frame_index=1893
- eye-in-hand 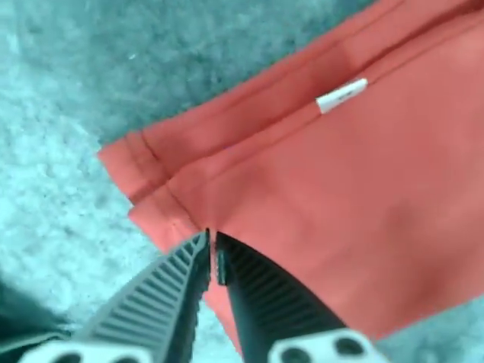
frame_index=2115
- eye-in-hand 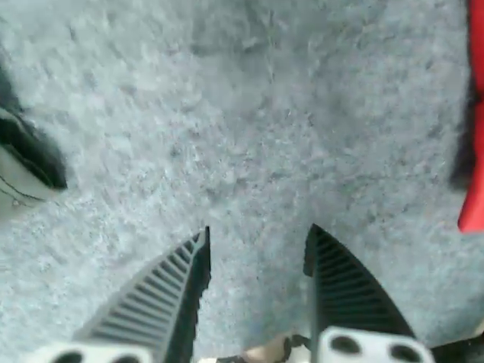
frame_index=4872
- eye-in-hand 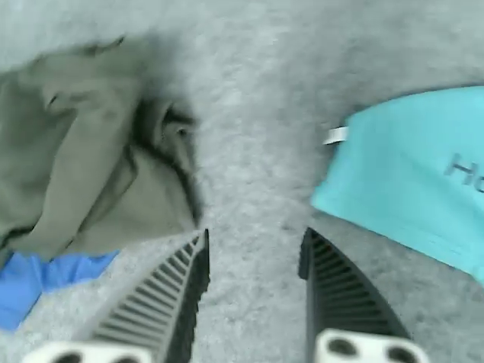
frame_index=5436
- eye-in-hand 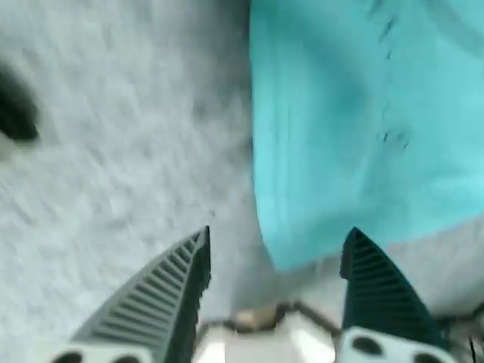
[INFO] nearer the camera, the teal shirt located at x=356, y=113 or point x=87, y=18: point x=87, y=18
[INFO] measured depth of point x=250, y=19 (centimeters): 11.6
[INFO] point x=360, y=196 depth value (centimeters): 18.1
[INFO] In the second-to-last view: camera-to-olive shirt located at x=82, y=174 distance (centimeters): 20.6
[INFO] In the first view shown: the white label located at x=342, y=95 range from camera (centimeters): 14.2
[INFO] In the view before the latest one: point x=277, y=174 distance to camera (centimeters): 24.2
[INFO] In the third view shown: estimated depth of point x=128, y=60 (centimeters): 21.7
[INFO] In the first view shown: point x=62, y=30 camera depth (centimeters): 12.2
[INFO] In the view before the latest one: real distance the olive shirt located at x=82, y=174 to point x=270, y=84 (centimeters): 13.1
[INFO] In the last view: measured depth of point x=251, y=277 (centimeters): 20.5
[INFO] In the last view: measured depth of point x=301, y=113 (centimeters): 14.4
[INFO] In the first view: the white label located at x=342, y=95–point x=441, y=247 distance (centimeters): 9.2
